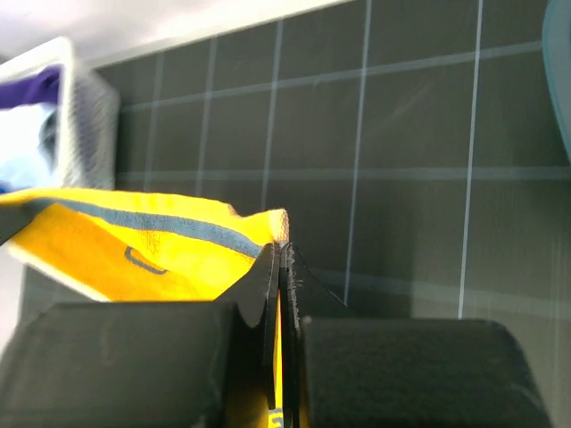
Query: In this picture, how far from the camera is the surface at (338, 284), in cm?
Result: Approx. 35.6 centimeters.
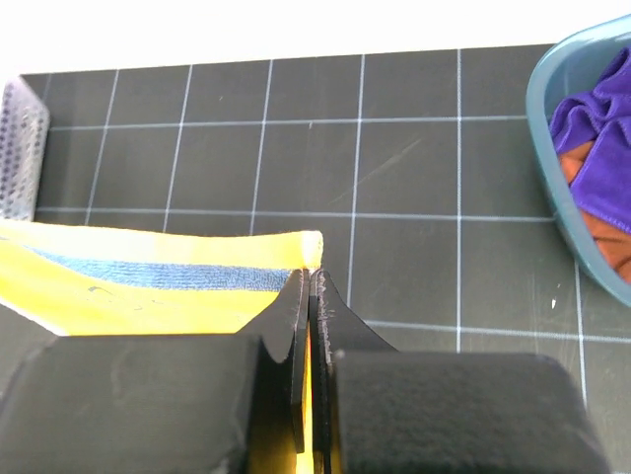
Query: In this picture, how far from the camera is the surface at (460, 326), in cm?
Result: Approx. 35.9 centimeters.
